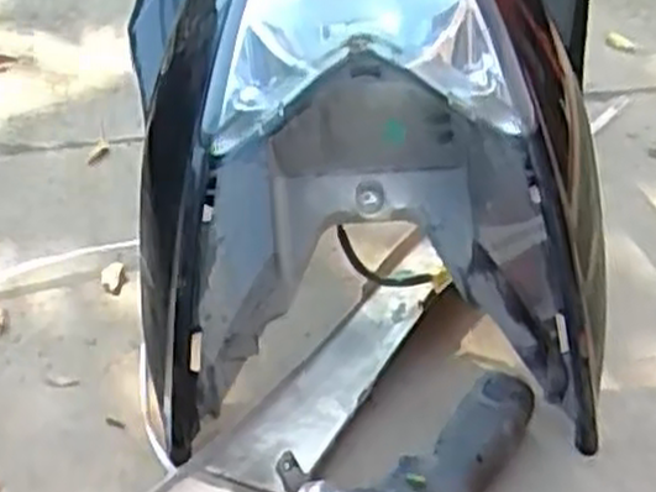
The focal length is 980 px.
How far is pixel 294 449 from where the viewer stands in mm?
781

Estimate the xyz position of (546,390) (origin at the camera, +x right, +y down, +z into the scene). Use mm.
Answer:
(166, 110, 768)

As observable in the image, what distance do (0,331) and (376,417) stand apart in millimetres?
381

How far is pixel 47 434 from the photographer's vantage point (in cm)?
83.0

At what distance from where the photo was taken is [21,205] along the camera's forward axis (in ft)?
3.592

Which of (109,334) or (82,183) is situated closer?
(109,334)

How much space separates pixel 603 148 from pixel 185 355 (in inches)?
20.29

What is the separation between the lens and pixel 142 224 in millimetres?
1000

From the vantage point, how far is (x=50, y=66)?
4.520 feet

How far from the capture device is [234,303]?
756 mm

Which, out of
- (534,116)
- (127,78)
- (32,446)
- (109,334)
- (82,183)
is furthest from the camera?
(127,78)

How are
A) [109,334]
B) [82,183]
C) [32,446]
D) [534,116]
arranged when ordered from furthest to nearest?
[82,183]
[109,334]
[32,446]
[534,116]

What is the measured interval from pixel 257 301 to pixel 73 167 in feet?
1.571

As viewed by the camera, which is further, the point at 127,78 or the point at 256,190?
the point at 127,78

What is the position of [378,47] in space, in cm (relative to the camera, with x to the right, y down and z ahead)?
(3.7, -14.6, 72.2)

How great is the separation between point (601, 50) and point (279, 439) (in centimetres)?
65.3

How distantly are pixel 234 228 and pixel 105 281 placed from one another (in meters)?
0.269

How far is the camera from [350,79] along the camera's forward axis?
73.5 cm

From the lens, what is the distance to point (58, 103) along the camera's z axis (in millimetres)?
1240

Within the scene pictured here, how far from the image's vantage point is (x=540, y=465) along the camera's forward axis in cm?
77.7

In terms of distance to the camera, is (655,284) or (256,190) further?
(655,284)

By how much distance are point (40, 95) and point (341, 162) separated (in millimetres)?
658

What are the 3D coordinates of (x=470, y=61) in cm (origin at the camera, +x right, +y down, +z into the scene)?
(10.7, -13.9, 74.7)
